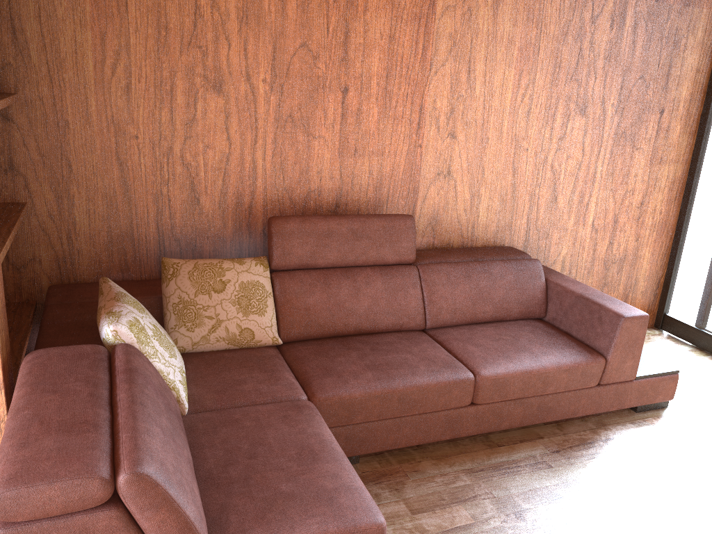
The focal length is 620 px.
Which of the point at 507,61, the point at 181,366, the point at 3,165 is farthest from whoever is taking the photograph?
the point at 507,61

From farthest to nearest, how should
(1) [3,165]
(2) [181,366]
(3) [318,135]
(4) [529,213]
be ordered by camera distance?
(4) [529,213], (3) [318,135], (1) [3,165], (2) [181,366]

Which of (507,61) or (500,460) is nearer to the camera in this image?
(500,460)

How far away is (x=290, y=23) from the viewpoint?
7.82 ft

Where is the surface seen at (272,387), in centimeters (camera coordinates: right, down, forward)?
(-30, 38, 201)

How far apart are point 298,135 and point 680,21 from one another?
6.75 ft

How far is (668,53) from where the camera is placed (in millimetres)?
3122

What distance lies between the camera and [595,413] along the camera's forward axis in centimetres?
255

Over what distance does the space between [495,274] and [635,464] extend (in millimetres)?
935

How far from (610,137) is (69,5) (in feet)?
8.19

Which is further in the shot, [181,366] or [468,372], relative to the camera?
[468,372]

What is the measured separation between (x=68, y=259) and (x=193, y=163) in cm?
59

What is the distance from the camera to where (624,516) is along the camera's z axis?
2.00m

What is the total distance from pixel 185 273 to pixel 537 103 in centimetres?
180

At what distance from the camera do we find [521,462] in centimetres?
225

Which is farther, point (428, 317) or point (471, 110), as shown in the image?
point (471, 110)

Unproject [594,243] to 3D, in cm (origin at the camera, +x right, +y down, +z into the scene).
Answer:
(123, -14, 332)

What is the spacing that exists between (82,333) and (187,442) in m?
0.60

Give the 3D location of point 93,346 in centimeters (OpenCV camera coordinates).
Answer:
(-73, 20, 165)

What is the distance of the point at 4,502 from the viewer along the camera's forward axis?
3.59ft

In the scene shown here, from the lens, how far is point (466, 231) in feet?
9.78

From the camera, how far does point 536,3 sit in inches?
109

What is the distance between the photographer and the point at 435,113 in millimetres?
2732
